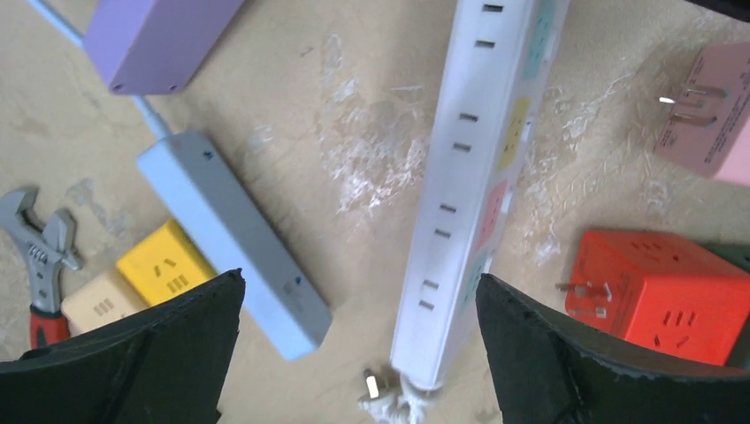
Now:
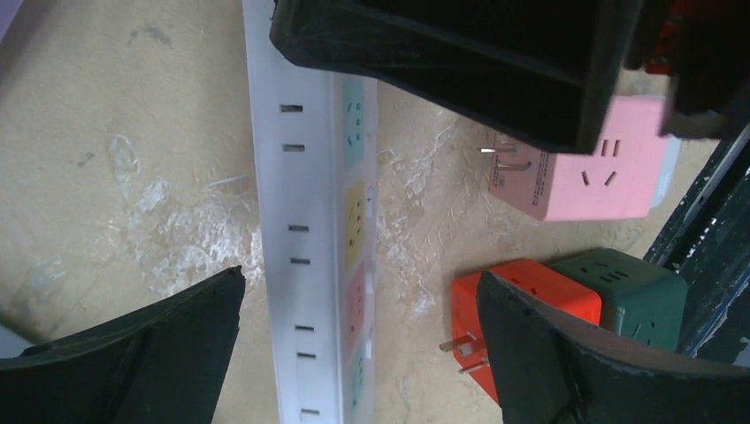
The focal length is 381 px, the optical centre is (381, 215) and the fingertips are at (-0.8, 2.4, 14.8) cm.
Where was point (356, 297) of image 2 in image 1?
[493, 206]
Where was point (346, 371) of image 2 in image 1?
[469, 263]
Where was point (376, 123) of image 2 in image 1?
[554, 54]
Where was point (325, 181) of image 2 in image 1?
[503, 77]
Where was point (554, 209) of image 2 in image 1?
[732, 167]
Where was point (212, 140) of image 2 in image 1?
[402, 51]
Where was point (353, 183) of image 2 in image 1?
[523, 95]
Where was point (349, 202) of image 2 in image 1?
[515, 111]
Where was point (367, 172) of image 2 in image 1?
[534, 96]
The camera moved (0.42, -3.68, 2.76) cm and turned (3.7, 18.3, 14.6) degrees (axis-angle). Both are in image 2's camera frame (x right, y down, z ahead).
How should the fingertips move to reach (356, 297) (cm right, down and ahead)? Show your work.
In image 1: (493, 206)
Lens distortion: small
Without the rotation = (493, 206) rotated by (-3.7, -18.3, -14.6) degrees = (367, 219)
Disparity in y = 219 − 297 = -78 px
Pixels from centre = 219 − 215 = 4 px
Depth = (focal length × move down − pixels from centre × move ahead) ÷ disparity = (381 × (-3.68) − 4 × 2.76) ÷ (-78) = (-1402.08 − 11.04) ÷ (-78) = -1413.12 ÷ (-78) = 18.1 cm
Right of the camera = (x − centre x) × depth ÷ focal length = (356 − 381) × 18.1 ÷ 381 = -1.2 cm
Down from the camera = (y − centre y) × depth ÷ focal length = (297 − 215) × 18.1 ÷ 381 = 3.9 cm
From the fingertips = (right, down, depth) − fingertips = (-1.2, 3.9, 18.1) − (-0.8, 2.4, 14.8) = (-0.4, 1.5, 3.3) cm
Between the fingers? no
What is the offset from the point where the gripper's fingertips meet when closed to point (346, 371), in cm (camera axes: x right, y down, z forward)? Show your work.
In image 1: (469, 263)
Lens distortion: small
Without the rotation = (469, 263) rotated by (-3.7, -18.3, -14.6) degrees = (359, 278)
Disparity in y = 278 − 371 = -93 px
Pixels from centre = 278 − 215 = 63 px
Depth = (focal length × move down − pixels from centre × move ahead) ÷ disparity = (381 × (-3.68) − 63 × 2.76) ÷ (-93) = (-1402.08 − 173.88) ÷ (-93) = -1575.96 ÷ (-93) = 16.9 cm
Right of the camera = (x − centre x) × depth ÷ focal length = (346 − 381) × 16.9 ÷ 381 = -1.6 cm
Down from the camera = (y − centre y) × depth ÷ focal length = (371 − 215) × 16.9 ÷ 381 = 6.9 cm
From the fingertips = (right, down, depth) − fingertips = (-1.6, 6.9, 16.9) − (-0.8, 2.4, 14.8) = (-0.8, 4.5, 2.1) cm
Between the fingers? no
